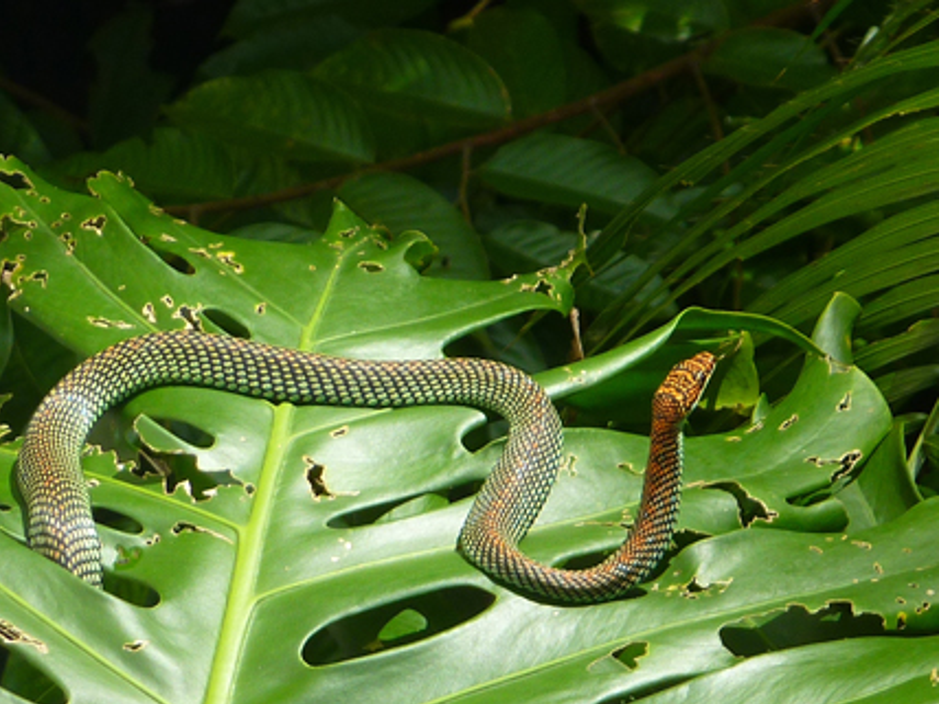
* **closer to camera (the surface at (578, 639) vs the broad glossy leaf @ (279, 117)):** surface at (578, 639)
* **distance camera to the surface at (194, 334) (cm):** 62.1
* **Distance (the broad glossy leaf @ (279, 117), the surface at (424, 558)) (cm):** 29.4
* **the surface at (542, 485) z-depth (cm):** 56.9
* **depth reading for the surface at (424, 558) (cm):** 54.0
